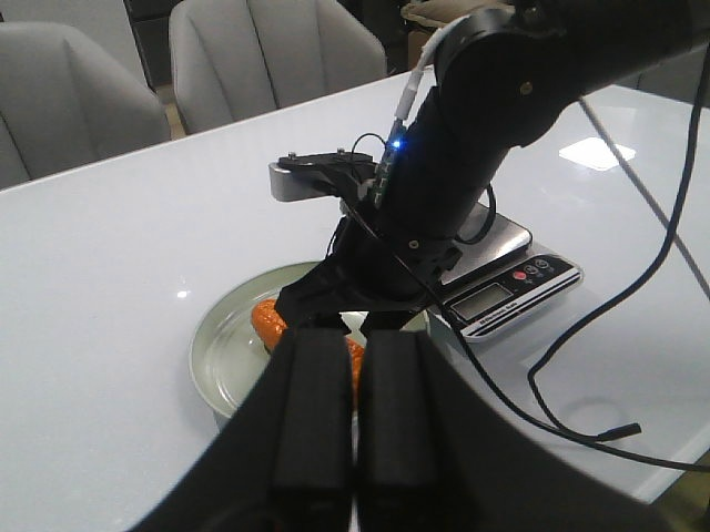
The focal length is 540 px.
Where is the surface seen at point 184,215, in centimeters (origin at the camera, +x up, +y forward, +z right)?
(3.2, 68.4, -21.5)

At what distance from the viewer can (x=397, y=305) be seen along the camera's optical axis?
0.35 metres

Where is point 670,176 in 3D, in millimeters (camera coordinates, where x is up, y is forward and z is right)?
(79, 674, 386)

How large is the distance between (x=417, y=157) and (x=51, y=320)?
425 millimetres

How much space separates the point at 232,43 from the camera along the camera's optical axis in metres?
1.18

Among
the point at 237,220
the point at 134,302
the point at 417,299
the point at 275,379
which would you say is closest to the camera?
the point at 275,379

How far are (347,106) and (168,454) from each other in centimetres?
68.9

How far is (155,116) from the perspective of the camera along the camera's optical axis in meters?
1.02

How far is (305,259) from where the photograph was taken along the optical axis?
1.922ft

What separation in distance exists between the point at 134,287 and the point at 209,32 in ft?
2.47

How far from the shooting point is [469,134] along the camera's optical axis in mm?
273

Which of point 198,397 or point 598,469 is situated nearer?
point 598,469

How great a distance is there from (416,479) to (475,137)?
22.0cm

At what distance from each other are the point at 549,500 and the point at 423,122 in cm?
24.6

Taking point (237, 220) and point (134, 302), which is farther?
point (237, 220)

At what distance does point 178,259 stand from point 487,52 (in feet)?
1.48

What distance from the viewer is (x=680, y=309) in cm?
48.4

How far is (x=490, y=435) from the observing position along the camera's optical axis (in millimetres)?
78

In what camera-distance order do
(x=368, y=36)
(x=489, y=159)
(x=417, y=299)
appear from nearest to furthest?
(x=489, y=159) < (x=417, y=299) < (x=368, y=36)

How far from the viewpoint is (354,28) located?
47.43 inches

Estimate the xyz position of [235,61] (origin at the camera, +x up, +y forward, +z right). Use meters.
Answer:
(0.389, 1.182, -0.260)

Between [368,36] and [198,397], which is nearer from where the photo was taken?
[198,397]

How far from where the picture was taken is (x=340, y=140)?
84.1cm
